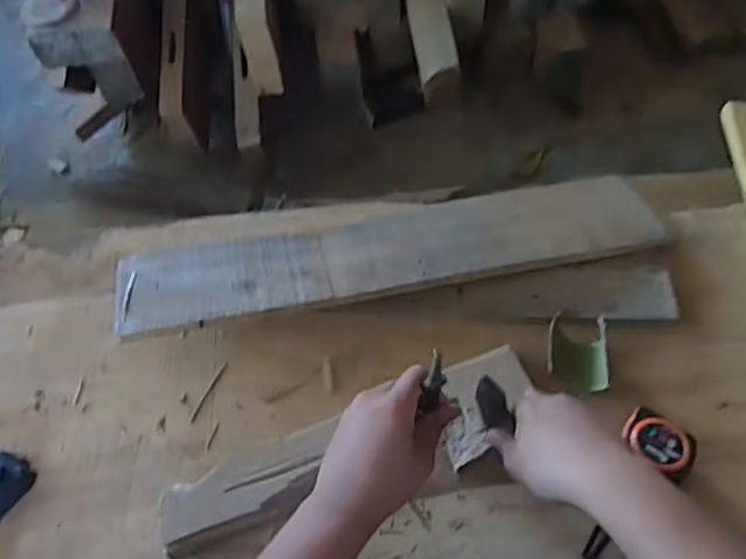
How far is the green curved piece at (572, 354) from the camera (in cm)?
67.7
